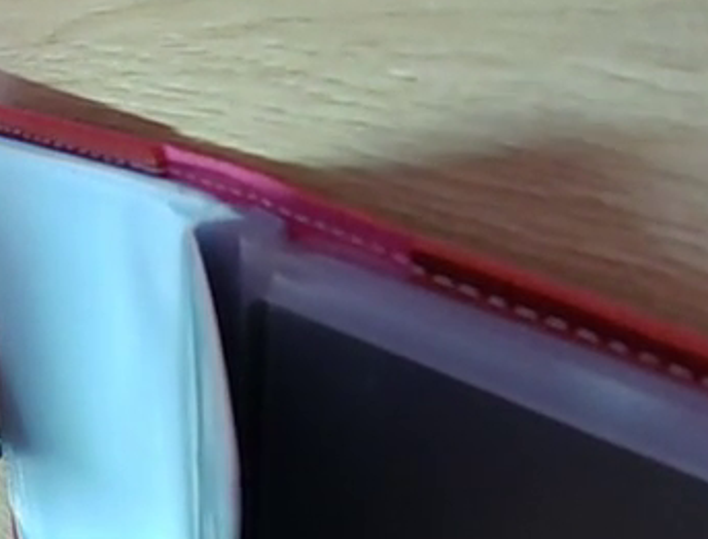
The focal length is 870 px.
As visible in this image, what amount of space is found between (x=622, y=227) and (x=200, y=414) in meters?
0.063

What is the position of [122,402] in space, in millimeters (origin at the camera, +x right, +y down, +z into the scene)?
(-34, 20, 126)

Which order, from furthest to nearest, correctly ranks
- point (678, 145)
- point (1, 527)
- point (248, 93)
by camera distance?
point (1, 527), point (248, 93), point (678, 145)

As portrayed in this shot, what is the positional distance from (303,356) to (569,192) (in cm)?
3.5

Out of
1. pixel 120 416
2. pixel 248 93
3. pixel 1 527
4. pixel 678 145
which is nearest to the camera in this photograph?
pixel 678 145

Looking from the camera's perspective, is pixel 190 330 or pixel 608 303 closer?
pixel 608 303

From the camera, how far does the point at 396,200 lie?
88mm

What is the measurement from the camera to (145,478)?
12.8 cm

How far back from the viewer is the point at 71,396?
13.8 cm

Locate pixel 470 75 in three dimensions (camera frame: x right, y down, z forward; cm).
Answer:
(1.1, -1.8, 7.8)

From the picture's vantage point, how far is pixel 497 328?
80 millimetres

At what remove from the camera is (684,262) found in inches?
2.69

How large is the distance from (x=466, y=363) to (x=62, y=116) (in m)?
0.079

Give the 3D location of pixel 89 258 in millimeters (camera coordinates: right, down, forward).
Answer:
(-38, -2, 123)

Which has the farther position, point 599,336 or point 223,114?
point 223,114

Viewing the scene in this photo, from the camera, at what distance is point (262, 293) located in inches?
3.83

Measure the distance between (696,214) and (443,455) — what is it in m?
0.035

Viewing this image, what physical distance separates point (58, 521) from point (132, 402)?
47mm

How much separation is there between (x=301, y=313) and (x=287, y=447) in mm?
17

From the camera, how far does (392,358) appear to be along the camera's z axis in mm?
86

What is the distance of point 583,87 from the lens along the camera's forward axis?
71mm

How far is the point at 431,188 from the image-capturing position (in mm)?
85
